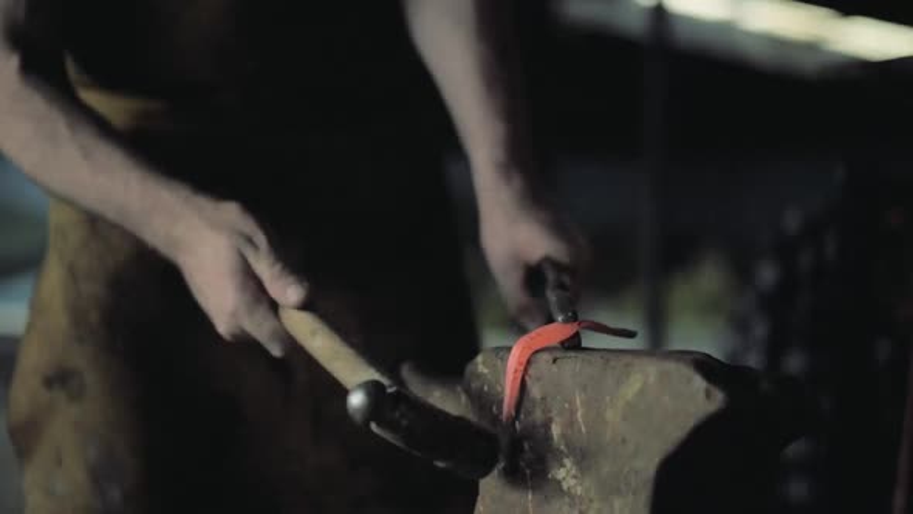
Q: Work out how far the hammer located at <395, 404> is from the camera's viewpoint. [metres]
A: around 1.31 m
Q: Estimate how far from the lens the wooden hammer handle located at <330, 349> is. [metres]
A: around 1.45 m
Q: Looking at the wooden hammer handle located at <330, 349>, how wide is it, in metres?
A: around 0.03 m
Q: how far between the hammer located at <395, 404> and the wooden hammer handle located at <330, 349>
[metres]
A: around 0.16 m
